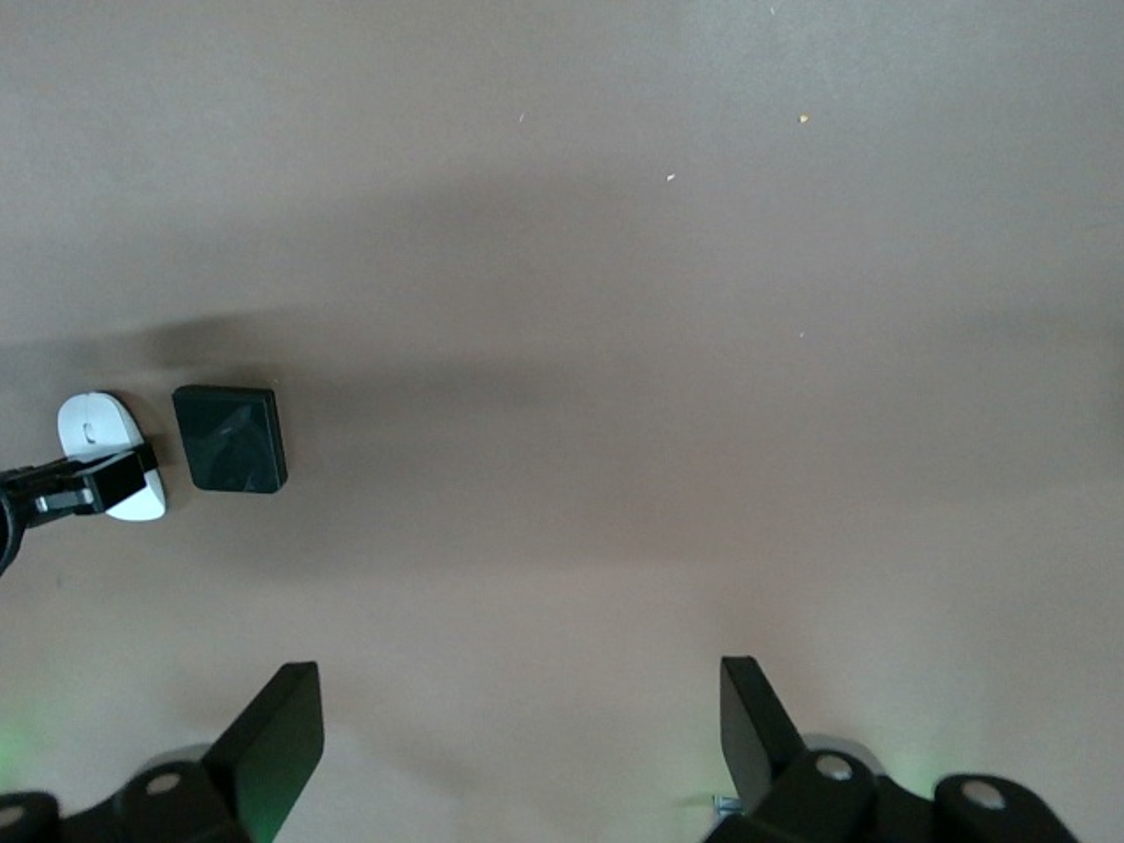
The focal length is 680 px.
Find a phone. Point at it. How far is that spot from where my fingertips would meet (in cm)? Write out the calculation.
Where the fingertips would meet: pixel (521, 671), depth: about 16.4 cm
Phone: pixel (232, 439), depth: about 50.7 cm
Forward = object depth - fingertip depth = 50.7 - 16.4 = 34.3 cm
Right of the fingertips: about -23.9 cm
Down from the fingertips: about -4.8 cm
Straight-line distance = sqrt(forward^2 + right^2 + down^2) = sqrt(34.3^2 + (-23.9)^2 + (-4.8)^2) = 42.1 cm
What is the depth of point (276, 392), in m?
0.508
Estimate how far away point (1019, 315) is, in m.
0.440
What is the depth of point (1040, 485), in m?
0.489
